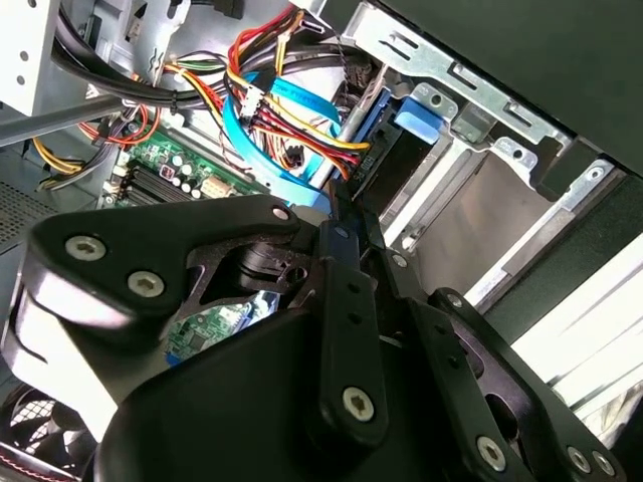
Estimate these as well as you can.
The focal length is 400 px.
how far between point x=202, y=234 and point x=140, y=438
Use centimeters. approx. 4.5 cm
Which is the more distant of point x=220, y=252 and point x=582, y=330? point x=582, y=330
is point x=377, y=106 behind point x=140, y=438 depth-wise yes
